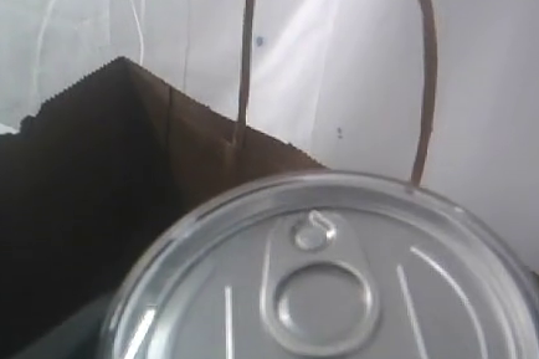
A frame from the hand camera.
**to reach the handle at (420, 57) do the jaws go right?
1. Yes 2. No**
1

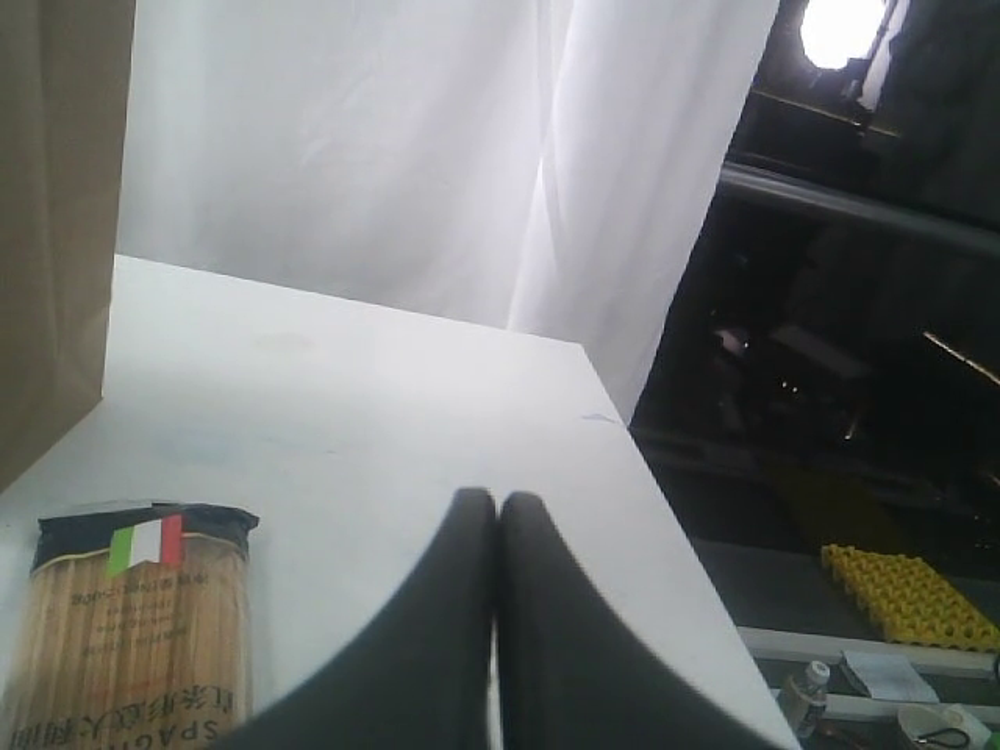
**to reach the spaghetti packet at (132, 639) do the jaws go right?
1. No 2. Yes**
1

